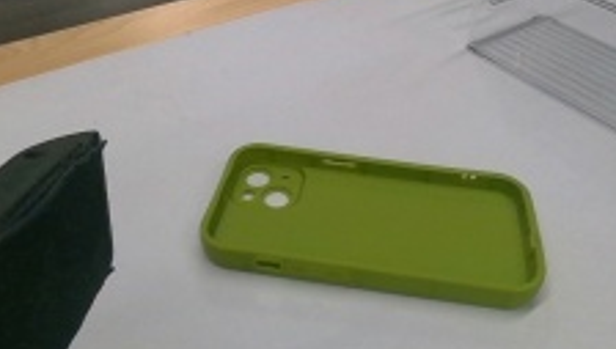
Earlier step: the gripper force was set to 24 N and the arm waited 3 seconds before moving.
What's the camera's distance to pixel column 545, row 210? Spell it out. Thirty centimetres
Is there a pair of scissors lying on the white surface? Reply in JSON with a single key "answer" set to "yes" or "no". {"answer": "no"}
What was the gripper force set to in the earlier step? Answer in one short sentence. The gripper force was set to 24 N.
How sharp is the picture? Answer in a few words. Slightly blurry and low-resolution
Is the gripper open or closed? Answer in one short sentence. I can't tell for sure, because only one dark finger-like shape shows at the left edge.
quick q: the phone case at column 375, row 221 under 50 centimetres from the cam? Yes or no? Yes
